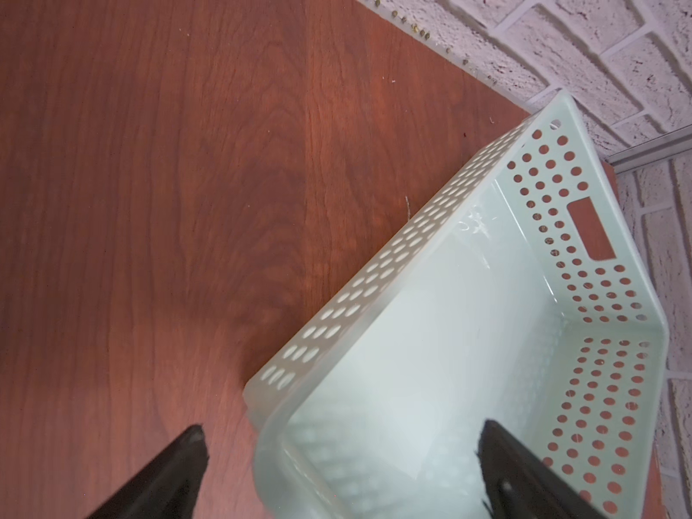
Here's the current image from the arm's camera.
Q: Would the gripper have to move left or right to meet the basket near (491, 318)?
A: right
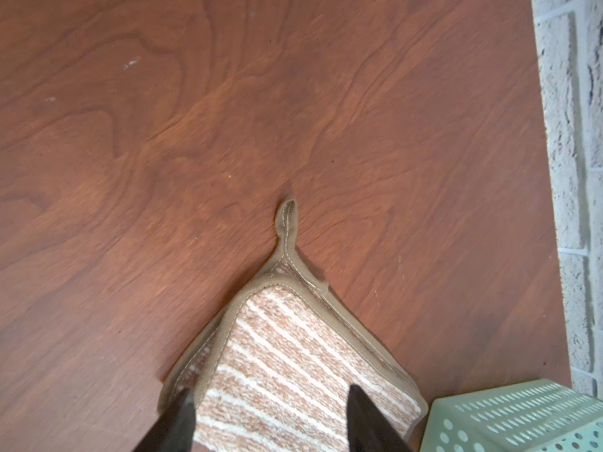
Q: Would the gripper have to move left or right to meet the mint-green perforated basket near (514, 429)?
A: right
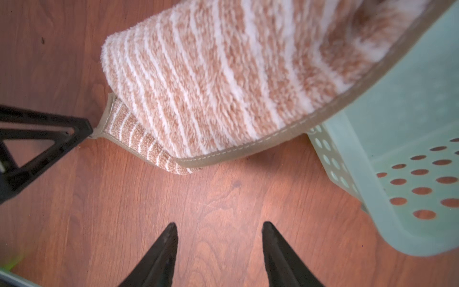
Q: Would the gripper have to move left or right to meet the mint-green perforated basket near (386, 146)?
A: right
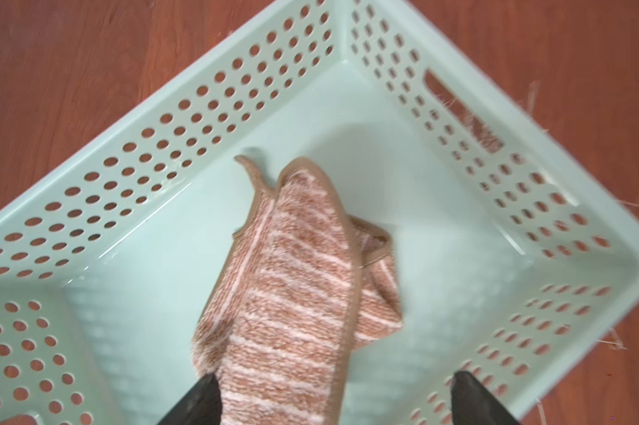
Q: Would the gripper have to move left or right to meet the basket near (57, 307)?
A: left
